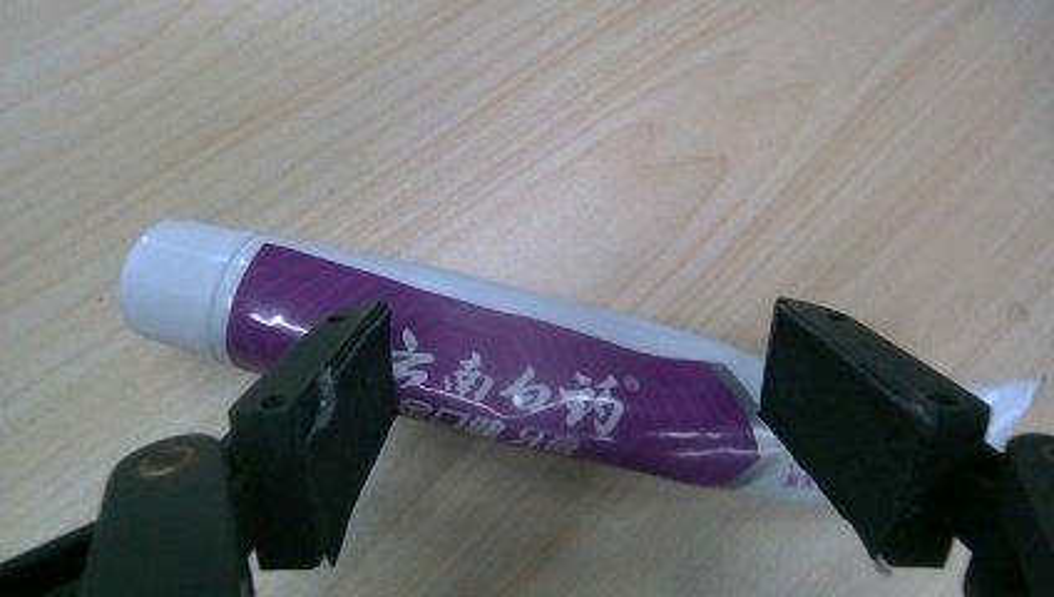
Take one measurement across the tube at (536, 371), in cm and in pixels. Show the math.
Actual size ≈ 12.6 cm
Opposite edges: (124, 268), (766, 429)
Size in pixels = sqrt((766 - 124)^2 + (429 - 268)^2) = 662 px
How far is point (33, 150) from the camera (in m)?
0.137
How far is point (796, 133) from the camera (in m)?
0.159
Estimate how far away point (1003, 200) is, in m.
0.161
